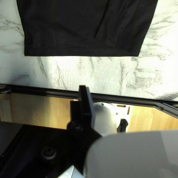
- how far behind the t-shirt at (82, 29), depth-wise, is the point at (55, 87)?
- about 7.8 centimetres
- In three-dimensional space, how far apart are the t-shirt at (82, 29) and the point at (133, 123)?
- about 34.5 centimetres
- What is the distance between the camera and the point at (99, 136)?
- about 8.7 centimetres
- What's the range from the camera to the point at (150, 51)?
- about 51.4 centimetres
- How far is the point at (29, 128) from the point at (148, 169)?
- about 100.4 centimetres
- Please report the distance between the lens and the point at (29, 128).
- about 98.0 centimetres
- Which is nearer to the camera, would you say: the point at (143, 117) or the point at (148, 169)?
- the point at (148, 169)
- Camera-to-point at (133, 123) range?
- about 61.4 centimetres
